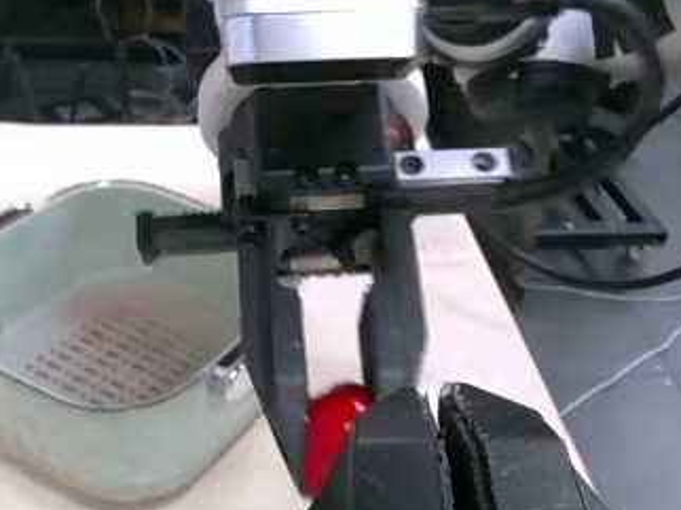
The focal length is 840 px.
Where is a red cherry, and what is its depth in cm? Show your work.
Position in the image: (335, 413)
Opposite edges: (304, 465), (352, 383)
Span in pixels = √((352 - 304)² + (465 - 383)²) = 95 px
True span ≈ 2.4 cm
Depth = focal length × true span / span in pixels = 840 × 2.4 / 95 = 21.2 cm
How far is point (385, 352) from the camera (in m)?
0.21
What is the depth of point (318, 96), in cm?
21.6
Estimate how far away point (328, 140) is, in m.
0.21
